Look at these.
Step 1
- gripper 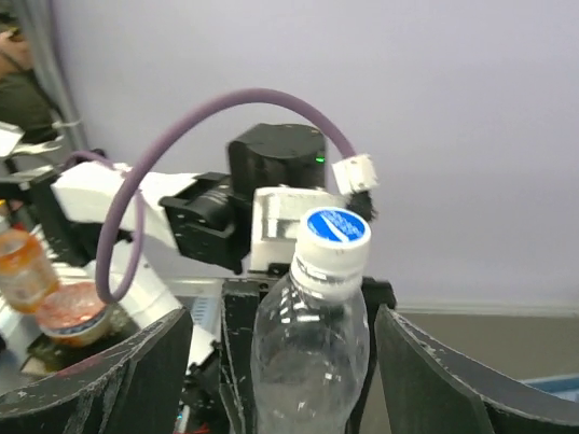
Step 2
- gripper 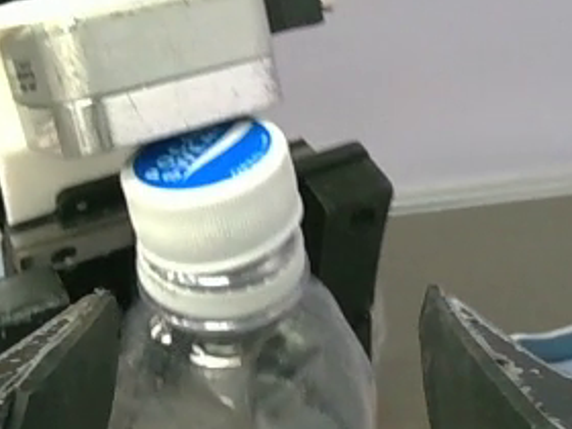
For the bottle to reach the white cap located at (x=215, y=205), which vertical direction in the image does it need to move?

Up.

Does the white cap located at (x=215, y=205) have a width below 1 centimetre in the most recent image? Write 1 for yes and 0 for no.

0

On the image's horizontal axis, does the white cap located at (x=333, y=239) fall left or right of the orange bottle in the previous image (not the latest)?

Right.

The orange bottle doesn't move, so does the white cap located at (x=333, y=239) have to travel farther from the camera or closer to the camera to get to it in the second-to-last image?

Farther.

